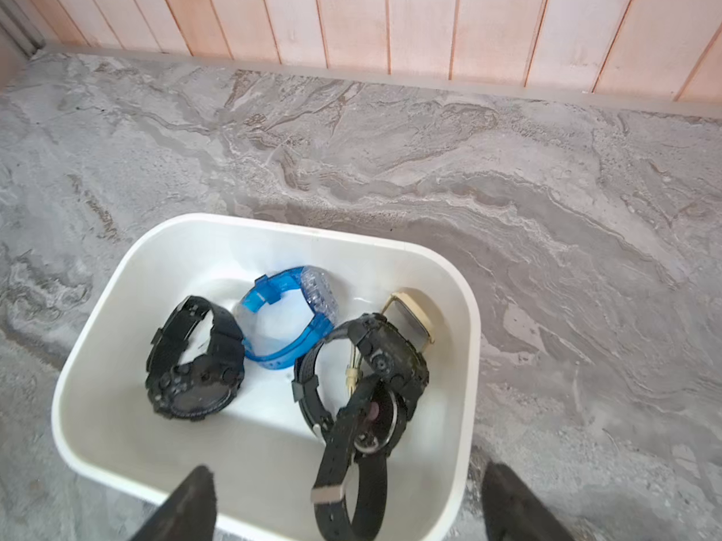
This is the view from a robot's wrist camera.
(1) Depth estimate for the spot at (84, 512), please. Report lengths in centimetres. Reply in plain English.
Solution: The depth at the spot at (84, 512) is 26.7 centimeters.
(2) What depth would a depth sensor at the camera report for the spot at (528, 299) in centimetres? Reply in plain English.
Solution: Looking through the camera, the spot at (528, 299) is about 28.9 centimeters away.
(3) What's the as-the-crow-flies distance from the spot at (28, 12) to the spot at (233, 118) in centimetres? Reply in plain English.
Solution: The estimated distance from the spot at (233, 118) to the spot at (28, 12) is 38.3 centimeters.
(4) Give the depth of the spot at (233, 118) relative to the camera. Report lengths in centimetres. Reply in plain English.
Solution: In camera coordinates, the spot at (233, 118) has a depth of 42.5 centimeters.
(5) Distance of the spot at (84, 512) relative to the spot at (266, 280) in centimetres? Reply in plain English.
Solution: From the spot at (266, 280) to the spot at (84, 512) it is 19.6 centimeters.
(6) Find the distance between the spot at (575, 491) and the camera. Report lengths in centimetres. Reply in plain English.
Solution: Looking through the camera, the spot at (575, 491) is about 23.3 centimeters away.
